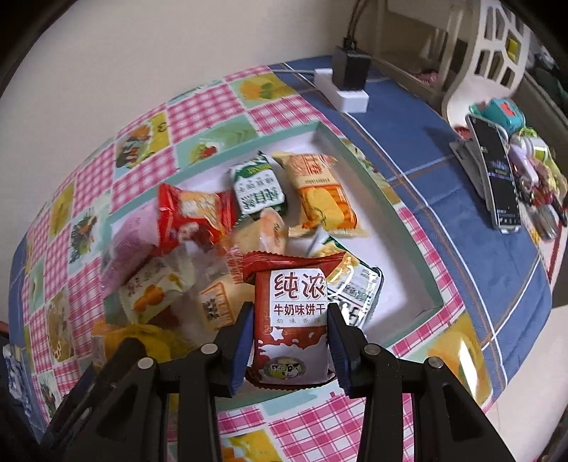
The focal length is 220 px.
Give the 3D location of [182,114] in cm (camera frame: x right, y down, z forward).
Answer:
(-18.7, -24.1, 30.0)

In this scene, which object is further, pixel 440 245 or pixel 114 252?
pixel 440 245

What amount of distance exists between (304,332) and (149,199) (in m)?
0.231

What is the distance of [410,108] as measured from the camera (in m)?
0.276

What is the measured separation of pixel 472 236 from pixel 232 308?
263mm

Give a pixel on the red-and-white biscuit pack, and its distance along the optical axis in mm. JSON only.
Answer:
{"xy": [291, 320], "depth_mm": 106}

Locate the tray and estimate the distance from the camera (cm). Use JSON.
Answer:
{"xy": [391, 210], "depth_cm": 17.7}

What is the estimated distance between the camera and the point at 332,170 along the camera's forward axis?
0.182 metres

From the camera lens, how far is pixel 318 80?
11.35 inches

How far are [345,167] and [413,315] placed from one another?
16.3 cm

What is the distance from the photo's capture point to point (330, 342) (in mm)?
98

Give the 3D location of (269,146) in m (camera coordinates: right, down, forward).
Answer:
(-0.021, -0.120, 0.233)

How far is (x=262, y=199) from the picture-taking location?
18.9 centimetres

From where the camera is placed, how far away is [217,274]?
14.6 cm

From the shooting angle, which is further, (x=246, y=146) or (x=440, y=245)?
(x=246, y=146)

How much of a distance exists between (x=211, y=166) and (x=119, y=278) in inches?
6.09

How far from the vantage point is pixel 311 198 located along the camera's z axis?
168mm

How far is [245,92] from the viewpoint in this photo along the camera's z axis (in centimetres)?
31.2

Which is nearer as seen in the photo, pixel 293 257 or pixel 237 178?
pixel 293 257
